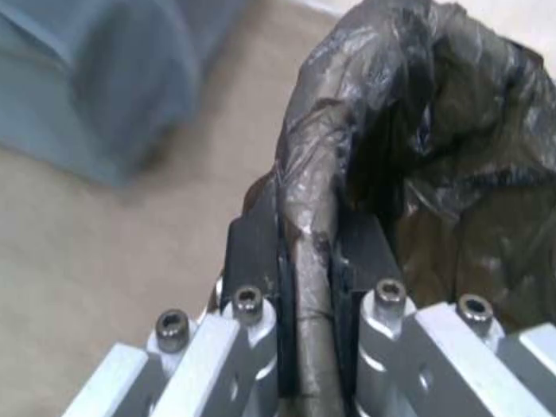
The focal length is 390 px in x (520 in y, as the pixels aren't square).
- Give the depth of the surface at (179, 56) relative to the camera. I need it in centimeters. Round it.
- approximately 53 cm
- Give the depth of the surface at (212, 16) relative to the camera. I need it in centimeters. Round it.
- approximately 67 cm
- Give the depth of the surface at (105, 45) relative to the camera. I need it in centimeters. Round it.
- approximately 44 cm
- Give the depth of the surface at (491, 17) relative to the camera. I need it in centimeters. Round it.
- approximately 113 cm
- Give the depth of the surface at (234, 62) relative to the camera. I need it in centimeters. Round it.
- approximately 95 cm
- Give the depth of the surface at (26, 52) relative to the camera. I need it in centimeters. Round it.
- approximately 46 cm
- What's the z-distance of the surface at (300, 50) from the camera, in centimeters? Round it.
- approximately 104 cm
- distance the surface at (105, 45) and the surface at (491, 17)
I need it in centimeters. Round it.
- approximately 110 cm
